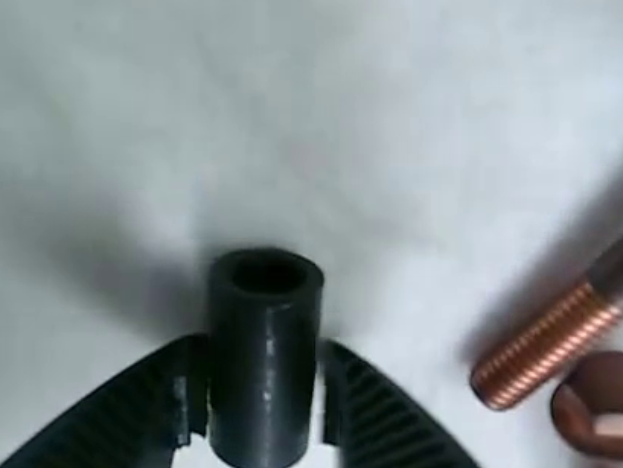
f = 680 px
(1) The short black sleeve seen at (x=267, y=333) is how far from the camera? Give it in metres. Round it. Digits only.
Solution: 0.11
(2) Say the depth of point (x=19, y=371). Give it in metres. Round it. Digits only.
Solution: 0.12
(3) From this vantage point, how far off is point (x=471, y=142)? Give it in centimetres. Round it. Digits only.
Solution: 10
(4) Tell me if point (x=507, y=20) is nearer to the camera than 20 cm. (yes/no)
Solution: Yes
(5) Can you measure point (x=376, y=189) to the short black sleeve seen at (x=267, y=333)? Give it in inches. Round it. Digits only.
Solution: 1
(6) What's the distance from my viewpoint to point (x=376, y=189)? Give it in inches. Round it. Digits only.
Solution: 4
